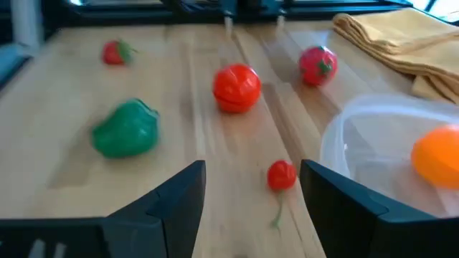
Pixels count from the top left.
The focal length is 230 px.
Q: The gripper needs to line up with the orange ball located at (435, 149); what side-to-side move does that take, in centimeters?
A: 16.7 centimeters to the right.
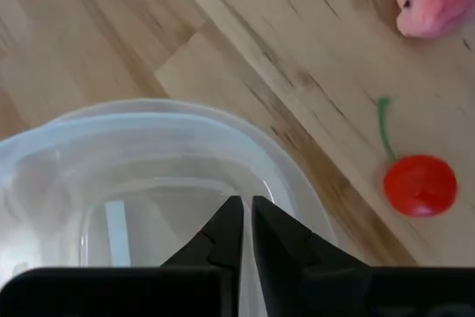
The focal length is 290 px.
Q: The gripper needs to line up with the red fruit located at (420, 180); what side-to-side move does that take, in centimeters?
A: 6.5 centimeters to the right.
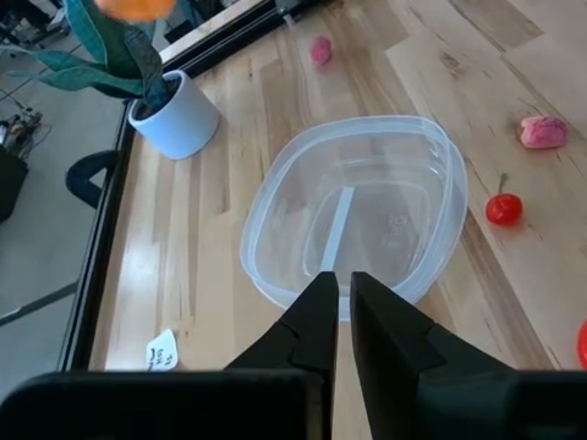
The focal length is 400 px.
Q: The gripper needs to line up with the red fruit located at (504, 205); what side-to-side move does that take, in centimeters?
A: 12.1 centimeters to the right.
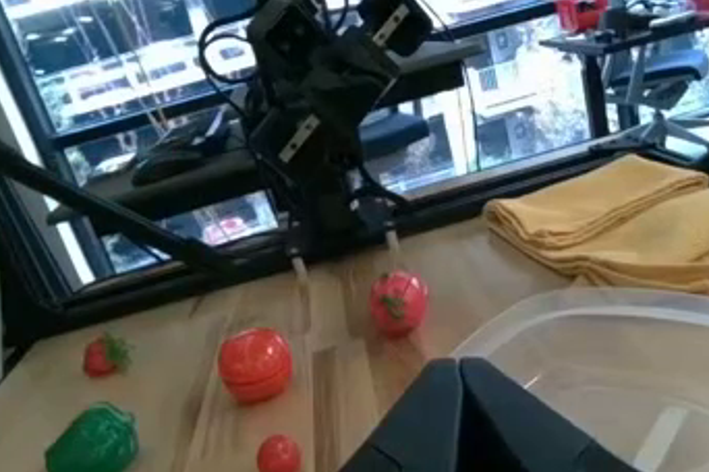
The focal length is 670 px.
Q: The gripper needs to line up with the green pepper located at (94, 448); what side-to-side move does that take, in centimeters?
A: 21.3 centimeters to the left.
